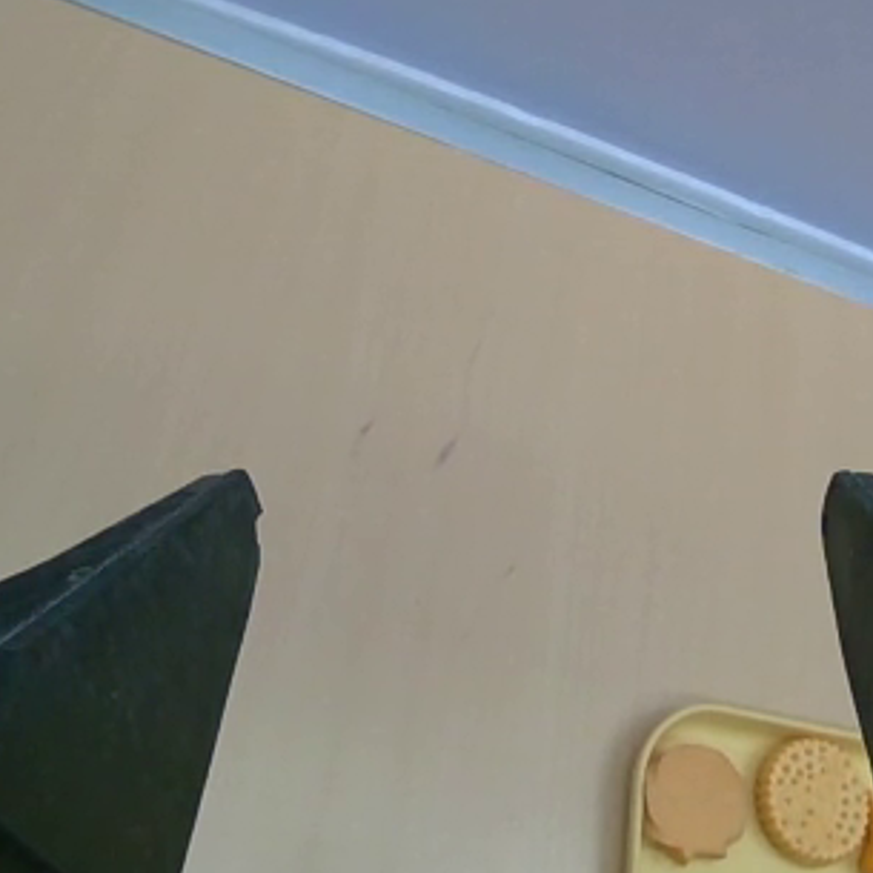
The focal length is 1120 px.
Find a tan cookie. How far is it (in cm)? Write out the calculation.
Pixel: (808, 791)
Edge pixels: (805, 736), (817, 865)
Span in the image = sqrt((817 - 805)**2 + (865 - 736)**2) = 130 px
Real span ~ 4.7 cm
Distance = focal length * real span / span in the image = 1120 * 4.7 / 130 = 40.5 cm
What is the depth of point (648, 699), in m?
0.440
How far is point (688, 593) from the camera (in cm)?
46.9
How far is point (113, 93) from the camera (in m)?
0.470
